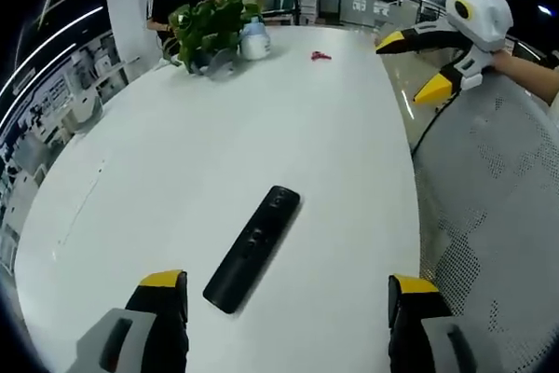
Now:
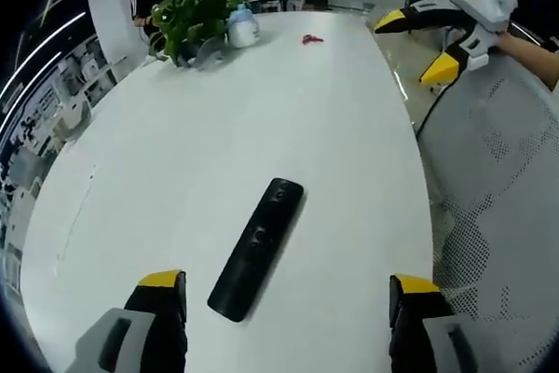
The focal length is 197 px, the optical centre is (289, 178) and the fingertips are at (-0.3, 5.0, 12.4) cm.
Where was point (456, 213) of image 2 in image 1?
[451, 231]
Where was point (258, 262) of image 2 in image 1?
[253, 259]
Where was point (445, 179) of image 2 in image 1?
[442, 197]
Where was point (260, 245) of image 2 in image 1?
[256, 245]
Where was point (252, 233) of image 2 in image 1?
[249, 234]
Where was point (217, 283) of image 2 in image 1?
[213, 277]
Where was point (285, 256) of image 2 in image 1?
[279, 257]
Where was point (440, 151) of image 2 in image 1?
[436, 169]
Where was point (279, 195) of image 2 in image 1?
[277, 201]
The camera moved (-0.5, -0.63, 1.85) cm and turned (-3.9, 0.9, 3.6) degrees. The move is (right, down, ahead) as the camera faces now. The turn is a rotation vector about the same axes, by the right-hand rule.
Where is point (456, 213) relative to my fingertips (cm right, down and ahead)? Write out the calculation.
In image 1: (451, 231)
Lens distortion: too large to triangulate
Depth ≈ 17.1 cm
Right of the camera ≈ 20.1 cm
Down from the camera ≈ 4.2 cm
From the fingertips = (right, down, depth) - fingertips = (20.1, 4.2, 17.1) - (-0.3, 5.0, 12.4) = (20.4, -0.8, 4.7) cm
If I closed now, would that point be between the fingertips? no
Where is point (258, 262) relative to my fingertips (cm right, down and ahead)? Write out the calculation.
In image 1: (253, 259)
Lens distortion: small
Corrected for the turn = (253, 259) rotated by (3.9, -0.9, -3.6) degrees = (255, 246)
Disparity in y = 246 - 262 = -16 px
Pixels from centre = 246 - 178 = 68 px
Depth = (focal length × move down - pixels from centre × move ahead) / disparity = (197 × (-0.63) - 68 × 1.85) / (-16) = (-124.11 - 125.8) / (-16) = -249.91 / (-16) = 15.6 cm
Right of the camera ≈ -2.7 cm
Down from the camera ≈ 7.1 cm
From the fingertips = (right, down, depth) - fingertips = (-2.7, 7.1, 15.6) - (-0.3, 5.0, 12.4) = (-2.4, 2.1, 3.2) cm
If I closed now, would that point be between the fingertips? no
